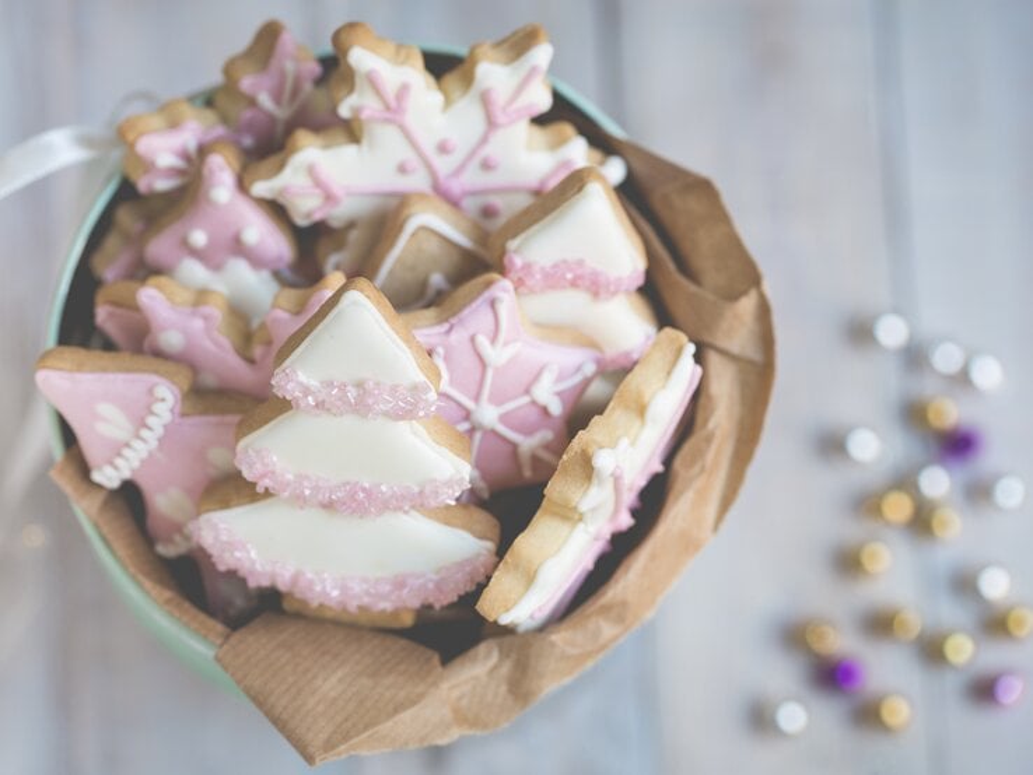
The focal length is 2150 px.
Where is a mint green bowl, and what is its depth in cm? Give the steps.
Pixel: (58, 444)
Edge pixels: (108, 572), (422, 46)
Size in the image = √((422 - 108)² + (572 - 46)²) = 613 px
Physical size ≈ 16.2 cm
Distance from the camera = focal length · physical size / size in the image = 2150 · 16.2 / 613 = 56.8 cm
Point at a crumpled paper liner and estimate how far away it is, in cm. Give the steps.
Pixel: (518, 670)
Edge pixels: (277, 726), (770, 312)
Size in the image = √((770 - 277)² + (726 - 312)²) = 644 px
Physical size ≈ 16.7 cm
Distance from the camera = focal length · physical size / size in the image = 2150 · 16.7 / 644 = 55.8 cm
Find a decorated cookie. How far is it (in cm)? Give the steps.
Pixel: (426, 136)
Edge pixels: (247, 178), (549, 105)
Size in the image = √((549 - 247)² + (178 - 105)²) = 311 px
Physical size ≈ 8.0 cm
Distance from the camera = focal length · physical size / size in the image = 2150 · 8.0 / 311 = 55.3 cm
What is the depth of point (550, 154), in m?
0.56
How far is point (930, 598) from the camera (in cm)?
66.8
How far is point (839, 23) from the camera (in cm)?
68.6
